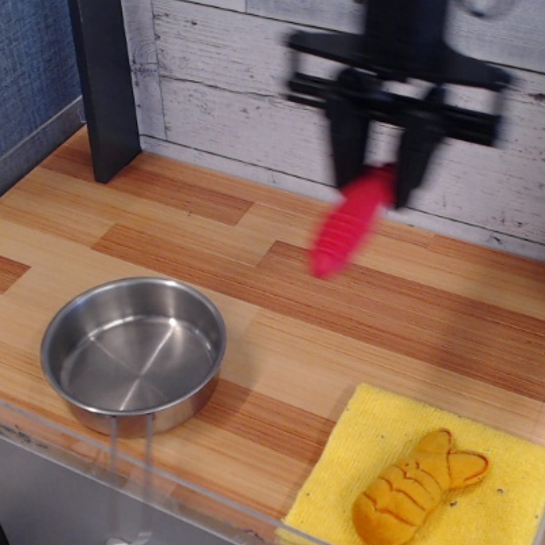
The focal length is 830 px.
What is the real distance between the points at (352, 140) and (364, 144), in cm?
2.0
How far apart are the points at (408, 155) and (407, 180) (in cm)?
1.2
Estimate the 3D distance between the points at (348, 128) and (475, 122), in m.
0.054
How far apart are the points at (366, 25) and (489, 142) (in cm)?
7.2
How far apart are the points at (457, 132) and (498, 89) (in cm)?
2.6
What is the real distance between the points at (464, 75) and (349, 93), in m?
0.049
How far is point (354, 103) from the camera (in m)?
0.359
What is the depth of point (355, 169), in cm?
38.5
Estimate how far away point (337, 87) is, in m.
0.363
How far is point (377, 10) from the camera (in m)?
0.333
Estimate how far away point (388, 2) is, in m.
0.329
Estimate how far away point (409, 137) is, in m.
0.356
